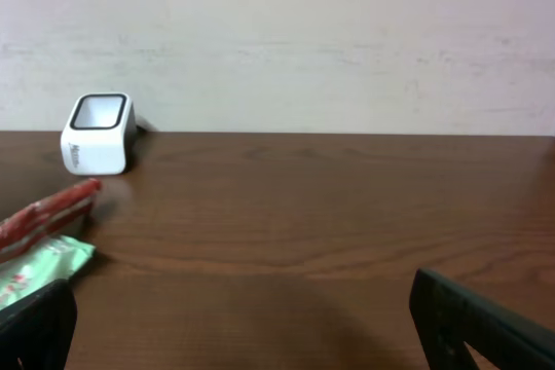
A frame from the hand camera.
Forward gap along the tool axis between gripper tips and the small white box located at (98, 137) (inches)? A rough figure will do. 14 in.
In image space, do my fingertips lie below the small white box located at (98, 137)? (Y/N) Y.
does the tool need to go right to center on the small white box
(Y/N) N.
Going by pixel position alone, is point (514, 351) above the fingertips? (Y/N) N.
